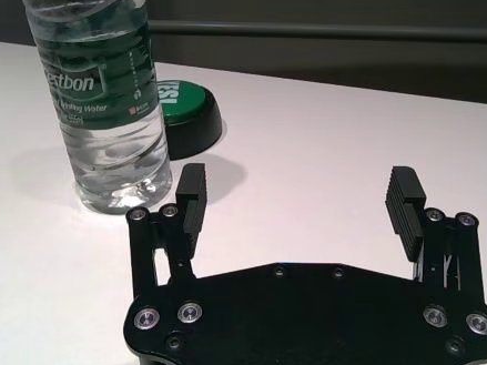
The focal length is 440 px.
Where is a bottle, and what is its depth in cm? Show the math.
Location: (94, 41)
Endpoints: (35, 41), (148, 18)
Span in the image = √((148 - 35)² + (41 - 18)²) = 115 px
Actual span ≈ 5.9 cm
Distance = focal length × actual span / span in the image = 440 × 5.9 / 115 = 22.6 cm
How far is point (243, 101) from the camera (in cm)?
41.9
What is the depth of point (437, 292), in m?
0.105
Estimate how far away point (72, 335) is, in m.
0.207
